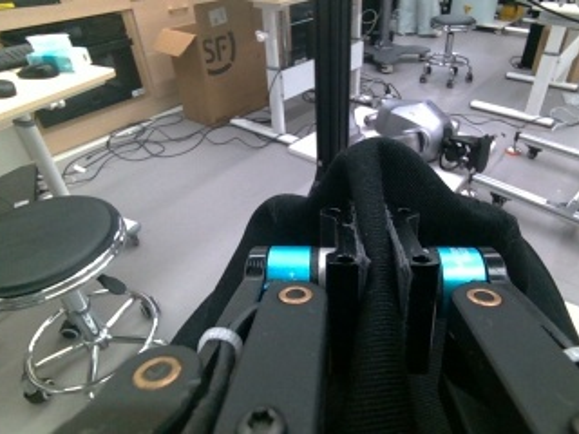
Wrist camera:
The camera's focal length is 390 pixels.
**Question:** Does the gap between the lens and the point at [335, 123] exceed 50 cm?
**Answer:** Yes.

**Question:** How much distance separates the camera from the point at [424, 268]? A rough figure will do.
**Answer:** About 8 cm.

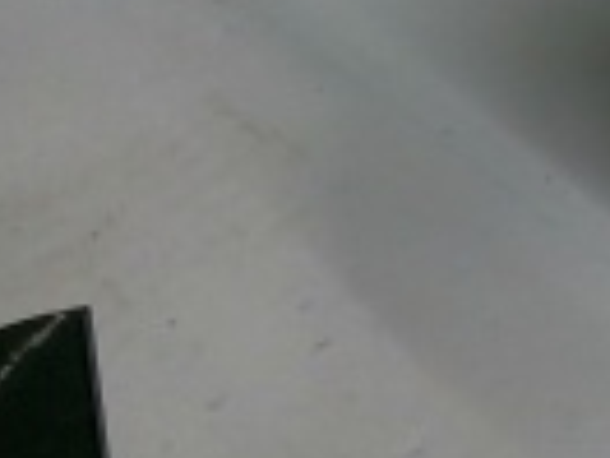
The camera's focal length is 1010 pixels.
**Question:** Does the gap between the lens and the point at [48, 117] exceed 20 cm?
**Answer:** Yes.

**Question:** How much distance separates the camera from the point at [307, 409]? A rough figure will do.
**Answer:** About 26 cm.

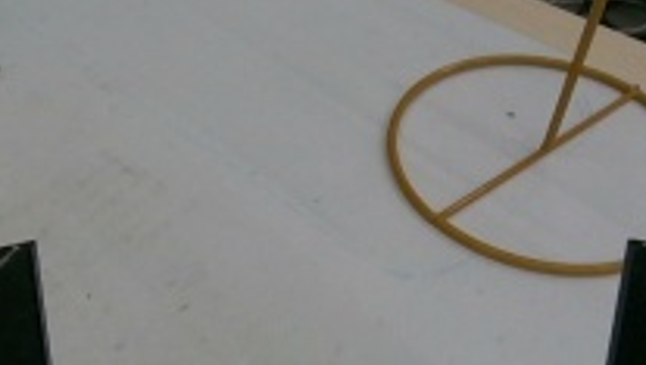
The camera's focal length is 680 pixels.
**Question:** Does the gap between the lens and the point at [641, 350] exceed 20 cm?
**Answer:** No.

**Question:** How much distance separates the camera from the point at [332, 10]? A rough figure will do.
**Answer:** About 45 cm.

